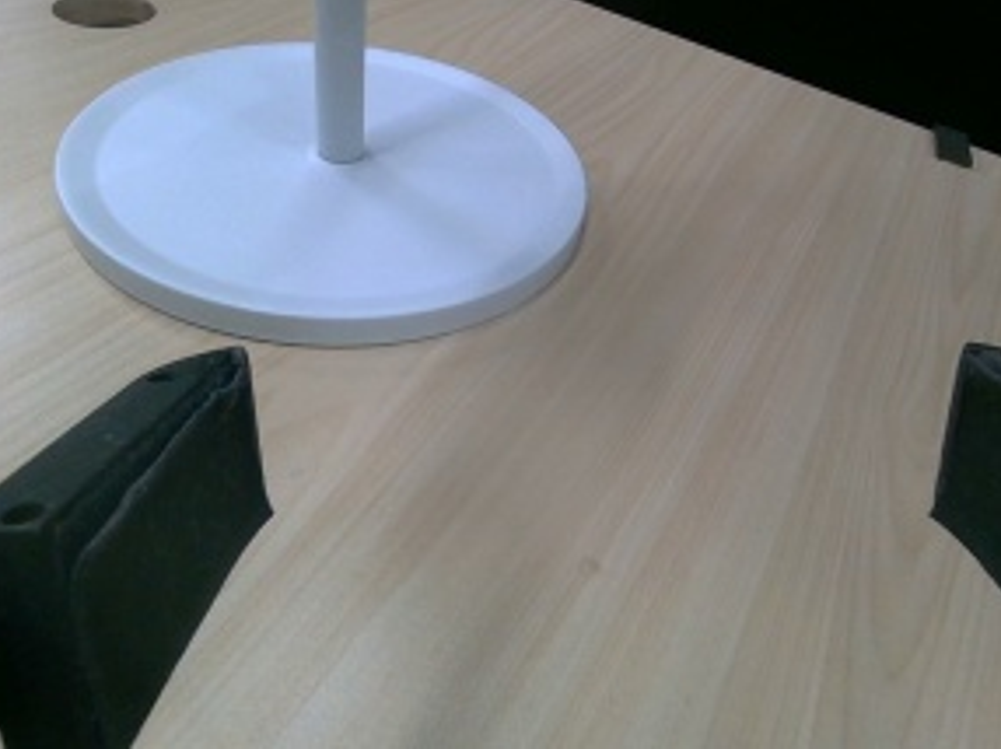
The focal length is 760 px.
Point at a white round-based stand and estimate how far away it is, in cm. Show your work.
Pixel: (295, 250)
Edges: (56, 171), (582, 218)
Span in the image = √((582 − 56)² + (218 − 171)²) = 528 px
Actual span ≈ 19.8 cm
Distance from the camera = focal length × actual span ÷ span in the image = 760 × 19.8 ÷ 528 = 28.5 cm
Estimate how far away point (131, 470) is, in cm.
7.1
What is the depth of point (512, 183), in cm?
32.1
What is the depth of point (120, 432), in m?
0.074
